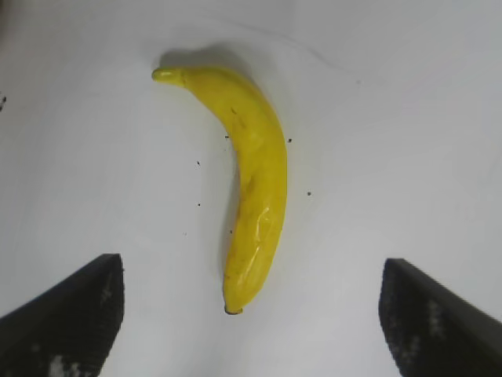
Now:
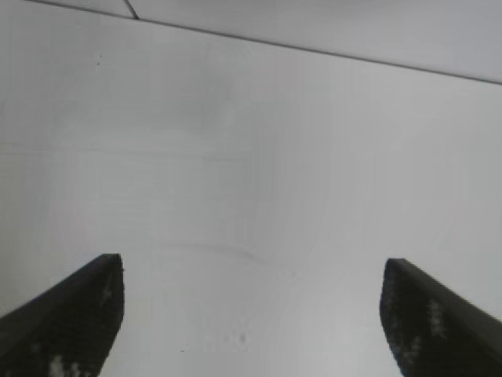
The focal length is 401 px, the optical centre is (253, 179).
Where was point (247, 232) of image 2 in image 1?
[306, 22]
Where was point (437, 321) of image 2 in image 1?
on the gripper
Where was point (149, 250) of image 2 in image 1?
[200, 20]
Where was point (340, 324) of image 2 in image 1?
[381, 140]
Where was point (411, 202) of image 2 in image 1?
out of view
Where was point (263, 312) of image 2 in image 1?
[305, 112]
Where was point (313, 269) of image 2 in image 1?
[367, 76]
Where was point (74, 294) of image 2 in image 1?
on the gripper
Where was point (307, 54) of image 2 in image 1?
out of view
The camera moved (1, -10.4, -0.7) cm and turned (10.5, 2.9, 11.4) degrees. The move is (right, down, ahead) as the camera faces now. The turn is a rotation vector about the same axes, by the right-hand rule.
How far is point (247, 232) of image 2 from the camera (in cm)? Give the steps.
Same point in image 1: (306, 22)
Lens distortion: small
Without the rotation = (306, 22) rotated by (-10.5, -2.9, -11.4) degrees = (260, 97)
Disparity in y = 97 - 232 = -135 px
Pixels from centre = 97 - 179 = -82 px
Depth = (focal length × move down - pixels from centre × move ahead) / disparity = (401 × (-10.4) - (-82) × (-0.7)) / (-135) = (-4170.4 - 57.4) / (-135) = -4227.8 / (-135) = 31.3 cm
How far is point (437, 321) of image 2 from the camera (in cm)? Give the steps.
Same point in image 1: it moves with the camera, so can't triangulate
Depth ≈ 9.1 cm
